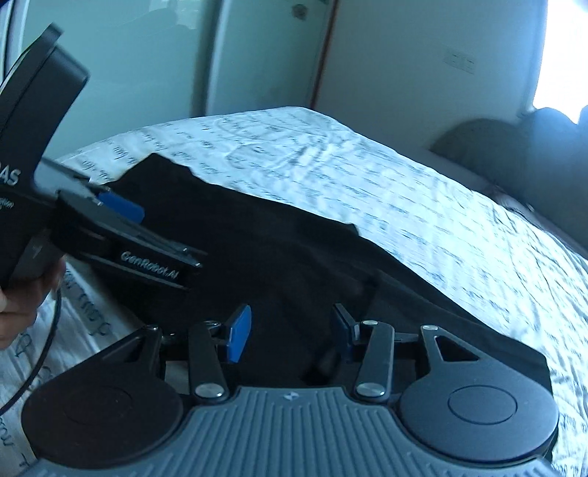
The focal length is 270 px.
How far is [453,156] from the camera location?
3.952ft

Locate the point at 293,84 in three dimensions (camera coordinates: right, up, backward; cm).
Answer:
(0.9, 87.7, -133.5)

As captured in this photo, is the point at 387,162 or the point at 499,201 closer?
the point at 387,162

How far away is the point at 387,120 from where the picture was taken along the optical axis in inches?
53.87

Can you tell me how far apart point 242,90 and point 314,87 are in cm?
61.9

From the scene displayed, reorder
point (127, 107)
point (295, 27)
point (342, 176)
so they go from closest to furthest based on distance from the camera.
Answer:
point (342, 176), point (127, 107), point (295, 27)

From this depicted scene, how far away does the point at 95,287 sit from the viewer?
17.3 cm

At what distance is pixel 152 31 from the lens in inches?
24.04

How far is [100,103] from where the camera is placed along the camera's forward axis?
2.051 ft

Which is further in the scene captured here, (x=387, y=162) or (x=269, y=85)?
(x=269, y=85)

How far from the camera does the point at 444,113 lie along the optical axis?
116.1 cm

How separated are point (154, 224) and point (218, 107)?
97.1 cm

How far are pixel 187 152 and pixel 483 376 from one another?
0.461 meters

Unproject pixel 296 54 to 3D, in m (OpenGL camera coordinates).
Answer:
(0.028, 1.023, -1.231)

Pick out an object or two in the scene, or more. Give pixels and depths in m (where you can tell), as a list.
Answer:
- bed [404,191]: 0.479 m
- pants [279,257]

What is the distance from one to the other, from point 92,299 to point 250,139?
0.444 metres

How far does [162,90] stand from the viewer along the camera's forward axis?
2.597 ft

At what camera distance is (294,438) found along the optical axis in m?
0.043
